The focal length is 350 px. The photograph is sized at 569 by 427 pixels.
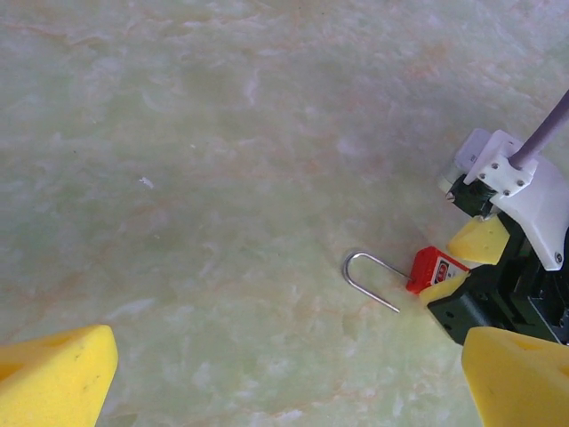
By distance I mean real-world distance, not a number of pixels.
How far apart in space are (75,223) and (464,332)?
26.5cm

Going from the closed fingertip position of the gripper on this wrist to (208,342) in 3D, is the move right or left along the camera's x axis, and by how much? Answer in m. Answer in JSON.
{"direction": "left", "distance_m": 0.051}

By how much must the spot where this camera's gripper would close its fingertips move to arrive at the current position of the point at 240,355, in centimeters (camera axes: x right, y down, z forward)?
(-3.0, 6.5, 13.7)

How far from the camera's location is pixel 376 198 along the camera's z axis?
0.31 m

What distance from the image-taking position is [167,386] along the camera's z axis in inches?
8.39

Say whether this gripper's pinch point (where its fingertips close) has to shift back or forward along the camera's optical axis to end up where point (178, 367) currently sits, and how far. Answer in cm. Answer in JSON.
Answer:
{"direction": "forward", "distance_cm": 12.3}

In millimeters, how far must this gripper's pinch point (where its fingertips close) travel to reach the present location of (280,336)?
160

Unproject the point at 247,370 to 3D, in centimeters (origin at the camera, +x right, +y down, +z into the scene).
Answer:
(-2.4, 10.4, 23.0)

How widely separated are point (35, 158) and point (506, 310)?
1.019ft

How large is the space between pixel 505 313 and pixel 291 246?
145mm

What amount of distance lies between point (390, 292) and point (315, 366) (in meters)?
0.09

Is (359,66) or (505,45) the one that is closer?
(359,66)

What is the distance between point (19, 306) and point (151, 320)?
0.246ft

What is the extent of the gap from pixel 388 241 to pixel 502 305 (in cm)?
11.2

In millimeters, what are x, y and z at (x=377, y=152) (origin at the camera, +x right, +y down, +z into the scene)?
(88, -57, 330)

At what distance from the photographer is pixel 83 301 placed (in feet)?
0.70

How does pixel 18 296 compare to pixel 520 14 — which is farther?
pixel 520 14

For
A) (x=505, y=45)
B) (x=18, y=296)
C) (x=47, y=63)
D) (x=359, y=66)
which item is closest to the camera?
(x=18, y=296)

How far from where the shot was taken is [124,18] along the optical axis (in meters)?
0.29

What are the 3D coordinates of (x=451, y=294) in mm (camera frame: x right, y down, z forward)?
(107, 52, 223)

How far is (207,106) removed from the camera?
289 millimetres

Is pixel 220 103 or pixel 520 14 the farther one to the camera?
pixel 520 14

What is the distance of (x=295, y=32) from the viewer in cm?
35.0

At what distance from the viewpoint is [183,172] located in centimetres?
26.4

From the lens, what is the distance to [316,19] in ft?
1.20

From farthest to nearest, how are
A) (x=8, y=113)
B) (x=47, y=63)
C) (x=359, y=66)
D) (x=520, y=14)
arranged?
(x=520, y=14) → (x=359, y=66) → (x=47, y=63) → (x=8, y=113)

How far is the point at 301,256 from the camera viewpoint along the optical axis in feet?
0.89
